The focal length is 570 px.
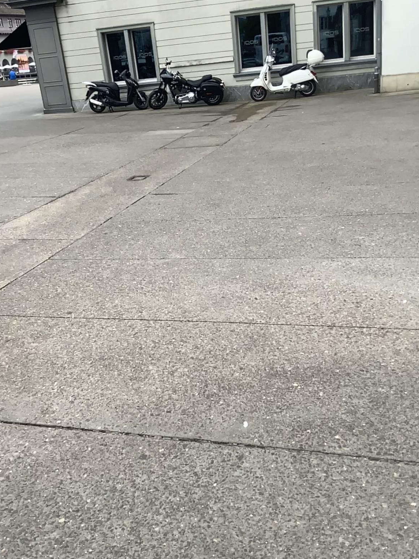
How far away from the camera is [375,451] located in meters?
2.27

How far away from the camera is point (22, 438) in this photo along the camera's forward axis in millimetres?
2638

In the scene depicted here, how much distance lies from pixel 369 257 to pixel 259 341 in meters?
1.41

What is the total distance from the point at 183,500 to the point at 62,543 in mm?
451

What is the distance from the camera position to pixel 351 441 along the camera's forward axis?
2346 millimetres

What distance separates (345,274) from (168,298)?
1237mm

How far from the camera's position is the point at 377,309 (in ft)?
11.2

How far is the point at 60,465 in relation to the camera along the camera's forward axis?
2432 millimetres

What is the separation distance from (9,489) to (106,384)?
765 mm

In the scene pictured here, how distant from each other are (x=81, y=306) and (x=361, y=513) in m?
2.50

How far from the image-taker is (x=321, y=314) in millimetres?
3430

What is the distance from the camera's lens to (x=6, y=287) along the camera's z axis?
4461 mm

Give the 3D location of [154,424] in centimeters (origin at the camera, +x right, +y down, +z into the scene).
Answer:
(-25, 66, 261)

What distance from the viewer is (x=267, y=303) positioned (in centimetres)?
366

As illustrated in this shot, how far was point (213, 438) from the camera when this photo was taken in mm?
2469

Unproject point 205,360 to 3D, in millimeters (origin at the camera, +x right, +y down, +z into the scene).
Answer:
(-21, 432, 3074)

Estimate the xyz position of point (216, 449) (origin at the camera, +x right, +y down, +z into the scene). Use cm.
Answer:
(3, 71, 240)
